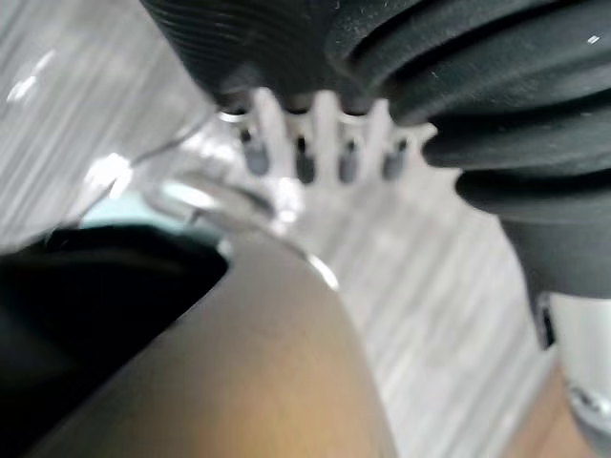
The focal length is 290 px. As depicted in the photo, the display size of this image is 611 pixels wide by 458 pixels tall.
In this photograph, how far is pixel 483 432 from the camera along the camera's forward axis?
35.18 inches

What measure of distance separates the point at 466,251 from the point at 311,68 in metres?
0.774

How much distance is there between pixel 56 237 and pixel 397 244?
0.614 metres

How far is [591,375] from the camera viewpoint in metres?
0.108

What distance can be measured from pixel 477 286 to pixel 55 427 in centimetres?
86.7

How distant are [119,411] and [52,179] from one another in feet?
1.954

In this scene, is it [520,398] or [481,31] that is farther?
[520,398]

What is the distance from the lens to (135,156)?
1.695 ft

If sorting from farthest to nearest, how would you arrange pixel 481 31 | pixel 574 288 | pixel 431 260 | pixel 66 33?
1. pixel 431 260
2. pixel 66 33
3. pixel 574 288
4. pixel 481 31

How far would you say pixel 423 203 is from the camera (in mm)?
680

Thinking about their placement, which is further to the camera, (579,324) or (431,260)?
(431,260)

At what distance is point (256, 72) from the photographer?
3.14 inches

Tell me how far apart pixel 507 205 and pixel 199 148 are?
1.847 ft

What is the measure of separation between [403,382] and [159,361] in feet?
2.646

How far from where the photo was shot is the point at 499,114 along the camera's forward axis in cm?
5.3

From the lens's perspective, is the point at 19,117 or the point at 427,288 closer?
the point at 19,117

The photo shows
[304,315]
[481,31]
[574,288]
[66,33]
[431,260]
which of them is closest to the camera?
[481,31]

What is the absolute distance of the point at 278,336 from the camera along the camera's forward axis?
10.8cm

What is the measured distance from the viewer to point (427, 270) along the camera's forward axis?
0.716 meters

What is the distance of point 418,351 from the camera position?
0.757m

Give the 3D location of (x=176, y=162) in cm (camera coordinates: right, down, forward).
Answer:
(-25.6, -13.9, 53.4)

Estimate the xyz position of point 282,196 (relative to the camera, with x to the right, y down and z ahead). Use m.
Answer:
(-0.066, -0.086, 0.591)

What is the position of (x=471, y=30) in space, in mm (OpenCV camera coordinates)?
(25, -33, 46)
